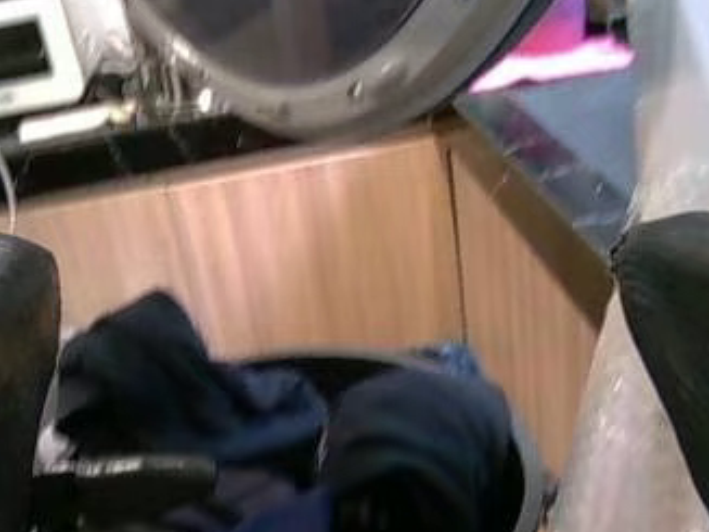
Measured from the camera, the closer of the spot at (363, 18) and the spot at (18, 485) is the spot at (18, 485).
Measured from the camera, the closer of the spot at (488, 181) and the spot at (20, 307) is the spot at (20, 307).
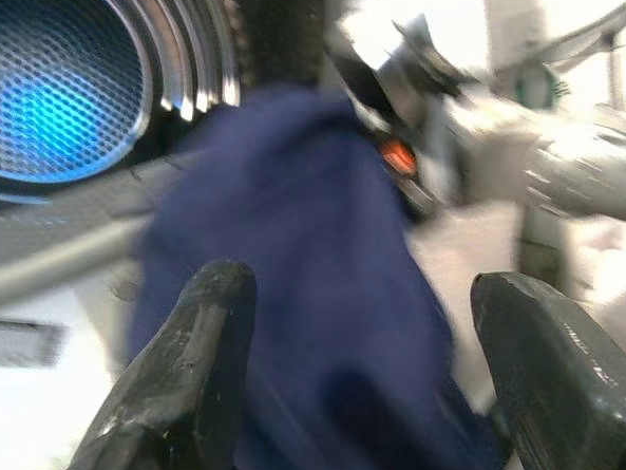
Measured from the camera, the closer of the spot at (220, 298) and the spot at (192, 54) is the spot at (220, 298).
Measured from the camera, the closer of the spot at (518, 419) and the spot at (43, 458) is the spot at (518, 419).
